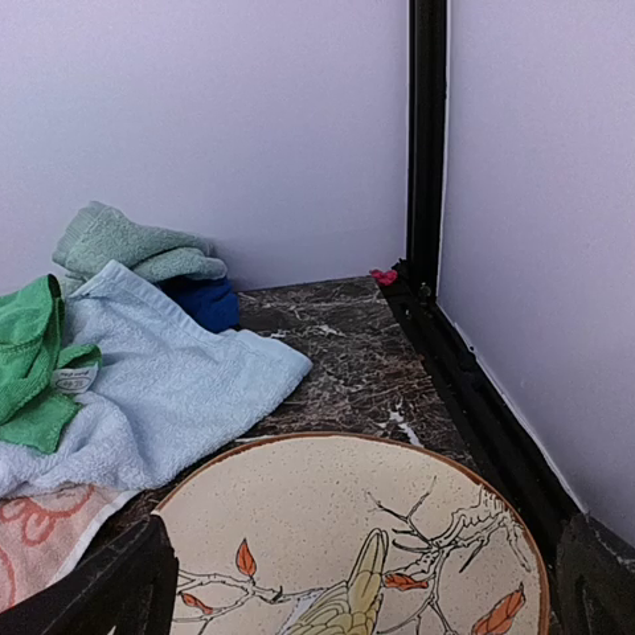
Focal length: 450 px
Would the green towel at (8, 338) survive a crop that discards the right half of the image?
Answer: Yes.
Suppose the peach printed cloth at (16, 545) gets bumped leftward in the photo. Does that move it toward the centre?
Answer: No.
